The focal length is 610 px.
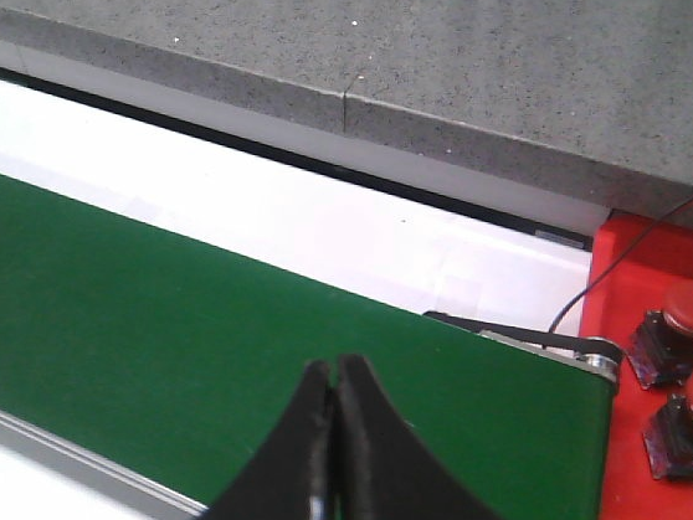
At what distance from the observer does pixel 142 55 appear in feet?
1.75

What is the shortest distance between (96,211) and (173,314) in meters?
0.11

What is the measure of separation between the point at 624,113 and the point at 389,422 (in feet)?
1.49

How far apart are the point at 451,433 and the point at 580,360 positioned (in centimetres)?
9.1

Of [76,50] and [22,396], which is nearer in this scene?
[22,396]

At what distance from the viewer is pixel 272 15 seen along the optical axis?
1.838 ft

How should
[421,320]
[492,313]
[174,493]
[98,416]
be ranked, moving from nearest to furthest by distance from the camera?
[174,493], [98,416], [421,320], [492,313]

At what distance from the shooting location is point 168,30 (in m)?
0.54

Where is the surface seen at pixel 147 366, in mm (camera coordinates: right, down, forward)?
(-112, 60, 345)

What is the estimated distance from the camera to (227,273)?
389mm

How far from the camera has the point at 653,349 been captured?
1.323ft

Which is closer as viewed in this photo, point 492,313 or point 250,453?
point 250,453

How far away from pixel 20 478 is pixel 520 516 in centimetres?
29.0

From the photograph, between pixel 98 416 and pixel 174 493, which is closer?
pixel 174 493

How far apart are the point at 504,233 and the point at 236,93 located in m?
0.26

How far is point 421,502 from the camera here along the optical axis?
0.07 metres

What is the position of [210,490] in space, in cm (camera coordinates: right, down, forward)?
(-6.6, 11.2, 30.2)

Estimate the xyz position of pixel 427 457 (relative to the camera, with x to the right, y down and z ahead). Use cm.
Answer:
(1.0, 2.5, 8.0)

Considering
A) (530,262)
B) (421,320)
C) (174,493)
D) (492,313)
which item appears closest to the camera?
(174,493)

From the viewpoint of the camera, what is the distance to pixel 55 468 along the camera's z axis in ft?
1.24

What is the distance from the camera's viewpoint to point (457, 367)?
0.35 meters

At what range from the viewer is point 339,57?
0.52 metres

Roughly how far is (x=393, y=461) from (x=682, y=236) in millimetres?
450
